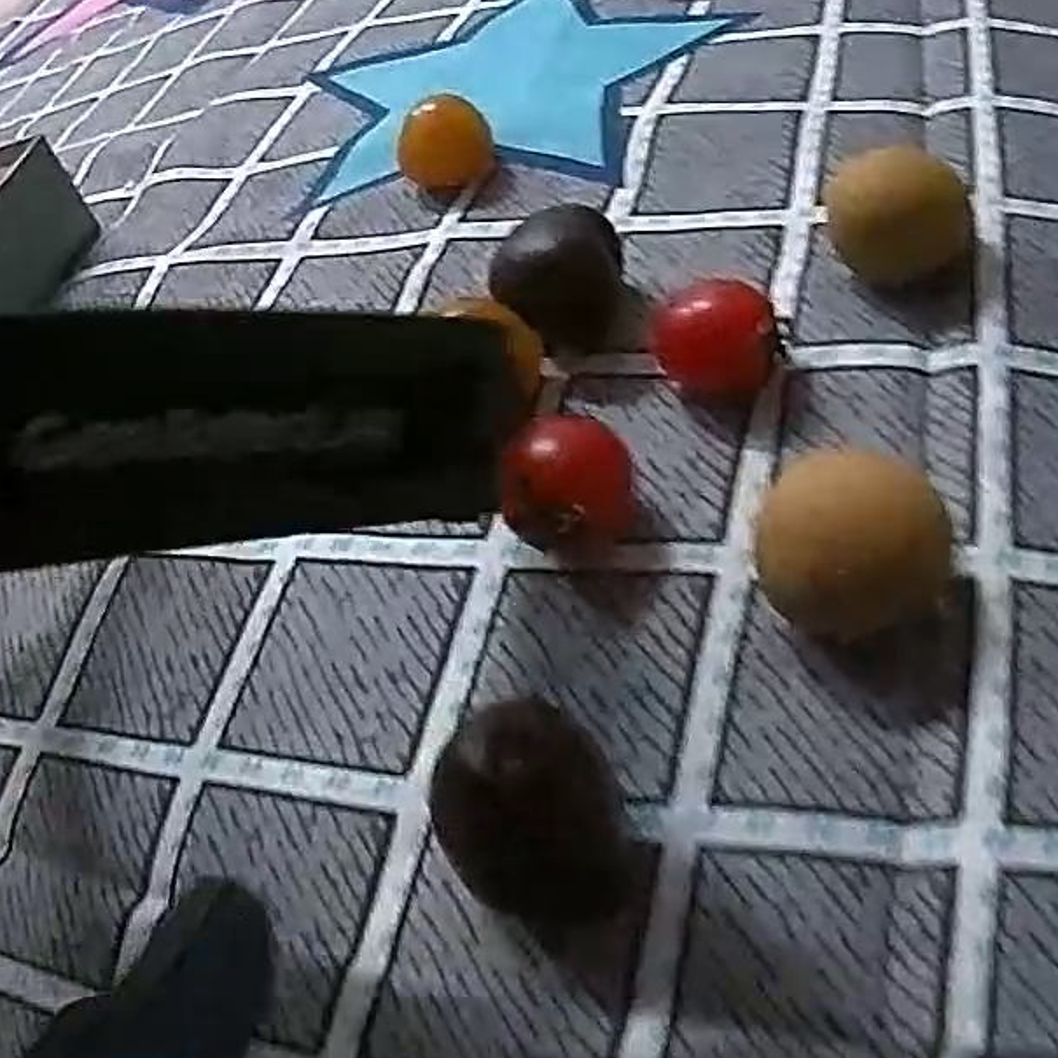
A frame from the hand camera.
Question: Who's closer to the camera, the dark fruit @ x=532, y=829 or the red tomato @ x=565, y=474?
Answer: the dark fruit

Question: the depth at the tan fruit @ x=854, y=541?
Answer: 0.14m

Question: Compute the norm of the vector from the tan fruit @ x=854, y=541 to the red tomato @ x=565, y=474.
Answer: 0.04m

